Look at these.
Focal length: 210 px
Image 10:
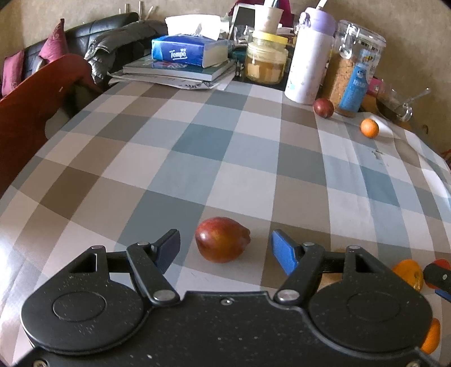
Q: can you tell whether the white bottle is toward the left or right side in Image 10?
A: right
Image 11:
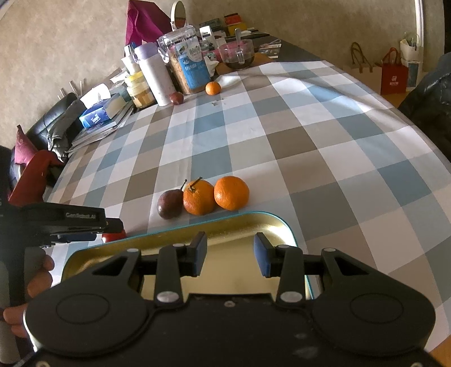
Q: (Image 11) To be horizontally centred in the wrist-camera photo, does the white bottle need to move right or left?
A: right
